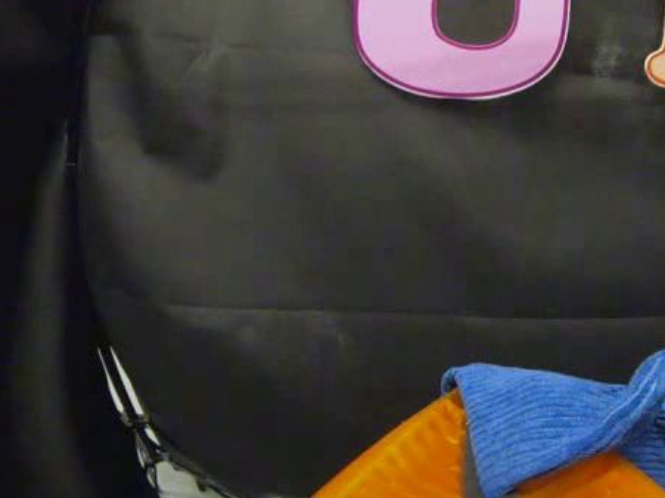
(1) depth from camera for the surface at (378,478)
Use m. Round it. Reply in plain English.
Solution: About 0.10 metres from the camera.
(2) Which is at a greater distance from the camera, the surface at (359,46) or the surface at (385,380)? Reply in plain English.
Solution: Probably the surface at (385,380).
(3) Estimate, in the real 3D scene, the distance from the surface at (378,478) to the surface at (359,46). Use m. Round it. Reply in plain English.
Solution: Close to 0.48 metres.
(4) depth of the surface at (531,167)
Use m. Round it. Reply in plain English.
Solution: Estimated at 0.47 metres.
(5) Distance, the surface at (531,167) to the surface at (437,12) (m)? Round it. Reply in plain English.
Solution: About 0.23 metres, straight-line.
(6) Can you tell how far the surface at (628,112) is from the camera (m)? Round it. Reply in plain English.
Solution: Looks like 0.43 metres.
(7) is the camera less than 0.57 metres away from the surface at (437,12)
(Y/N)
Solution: Y
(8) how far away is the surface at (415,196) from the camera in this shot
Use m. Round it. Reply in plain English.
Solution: It's about 0.50 metres away.
